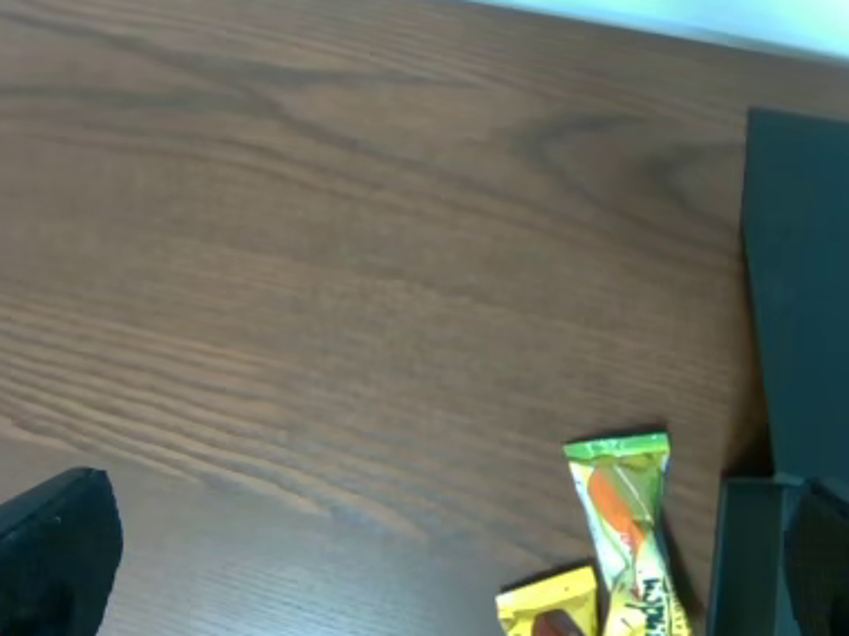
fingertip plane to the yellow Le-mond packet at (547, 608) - 8 in
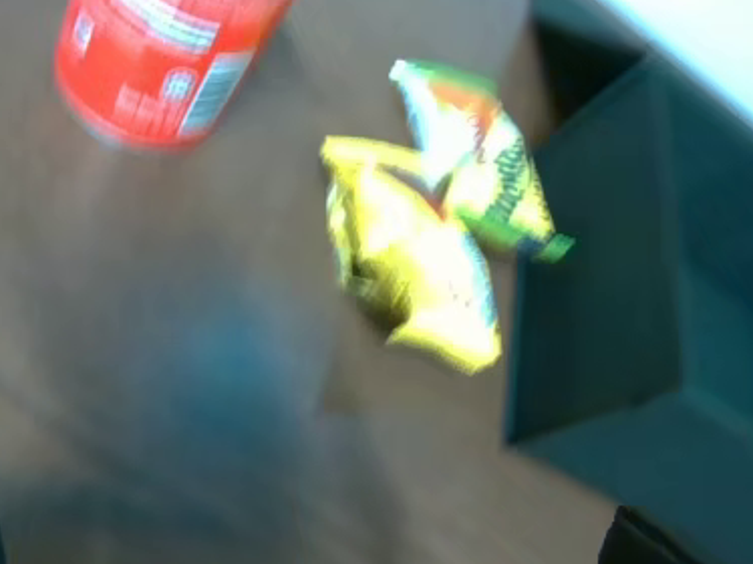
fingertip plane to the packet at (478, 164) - 9 in
